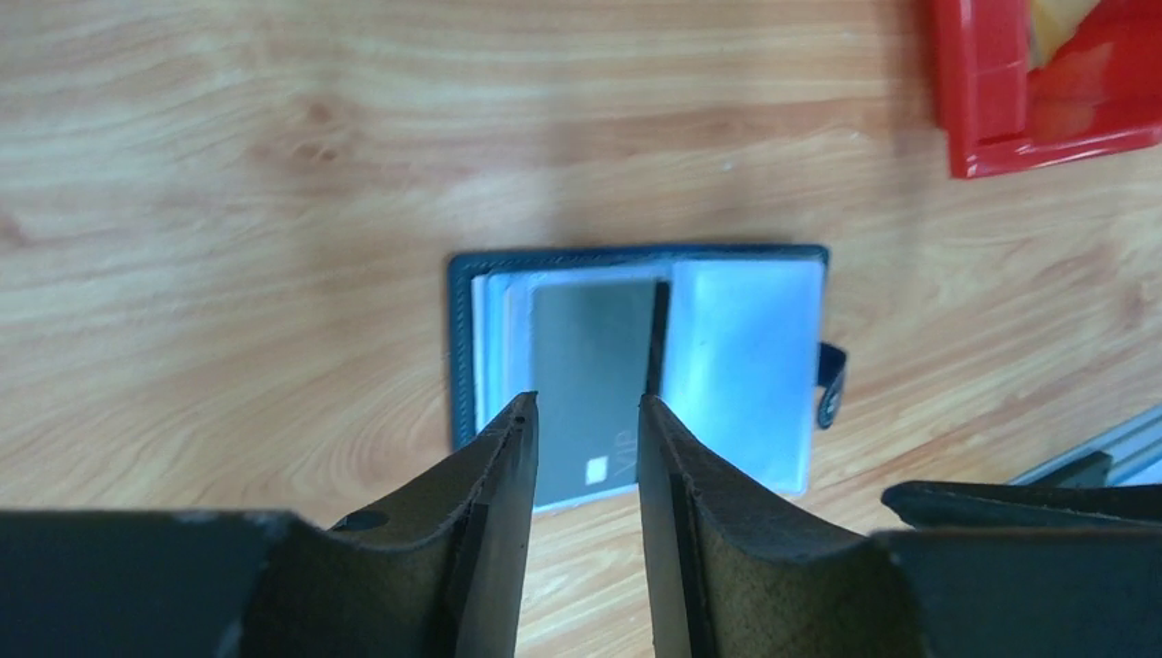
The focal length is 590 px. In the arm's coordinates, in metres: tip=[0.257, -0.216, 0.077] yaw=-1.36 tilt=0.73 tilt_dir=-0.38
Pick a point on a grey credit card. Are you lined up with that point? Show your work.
Grey credit card: at (591, 315)
Where the gripper would land if lowered straight down: (507, 337)
Offset right in the picture ≈ 0.031 m
Offset up in the picture ≈ 0.005 m
Picture right, in the arm's axes = (cos(yaw), sin(yaw)) = (cos(-1.36), sin(-1.36)) = (0.209, -0.978)
Picture up, in the arm's axes = (-sin(yaw), cos(yaw)) = (0.978, 0.209)
Move = offset right * picture right + offset up * picture up = 0.031 * (0.209, -0.978) + 0.005 * (0.978, 0.209) = (0.011, -0.029) m
Goal = tip + move = (0.257, -0.216) + (0.011, -0.029) = (0.268, -0.245) m
Length of the move = sqrt(0.011^2 + (-0.029)^2) = 0.031 m
Lined up (within 0.02 m)? 0.031 >= 0.02, so no
